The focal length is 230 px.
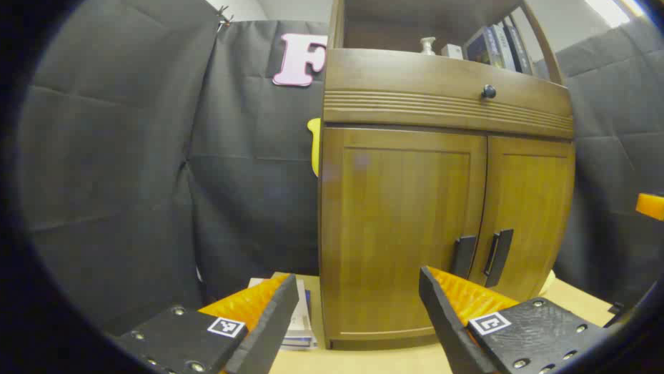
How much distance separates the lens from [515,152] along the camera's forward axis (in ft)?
0.807

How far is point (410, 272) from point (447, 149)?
0.626 feet

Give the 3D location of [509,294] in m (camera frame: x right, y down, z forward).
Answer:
(0.311, 0.244, 0.279)

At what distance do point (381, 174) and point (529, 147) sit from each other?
0.241m

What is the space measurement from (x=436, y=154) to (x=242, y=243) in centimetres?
67.9

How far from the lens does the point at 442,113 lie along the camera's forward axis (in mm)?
246

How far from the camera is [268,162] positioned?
2.184ft

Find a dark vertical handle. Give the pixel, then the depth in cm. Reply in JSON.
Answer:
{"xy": [464, 255], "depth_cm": 26.2}

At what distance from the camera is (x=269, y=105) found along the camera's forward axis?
0.644 meters

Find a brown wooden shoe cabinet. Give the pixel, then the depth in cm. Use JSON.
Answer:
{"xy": [441, 109], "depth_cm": 24.5}

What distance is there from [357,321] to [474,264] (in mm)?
200

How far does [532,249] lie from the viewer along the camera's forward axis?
0.868 ft

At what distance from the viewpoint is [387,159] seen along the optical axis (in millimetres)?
259

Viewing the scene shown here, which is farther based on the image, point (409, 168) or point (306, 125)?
point (306, 125)

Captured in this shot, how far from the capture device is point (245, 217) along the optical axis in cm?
69.5

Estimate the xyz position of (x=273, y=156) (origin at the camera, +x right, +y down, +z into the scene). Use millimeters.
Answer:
(-177, -100, 662)

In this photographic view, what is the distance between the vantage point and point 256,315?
0.082 m

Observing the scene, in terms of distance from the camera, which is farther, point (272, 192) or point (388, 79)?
point (272, 192)

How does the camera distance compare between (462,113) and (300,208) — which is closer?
(462,113)
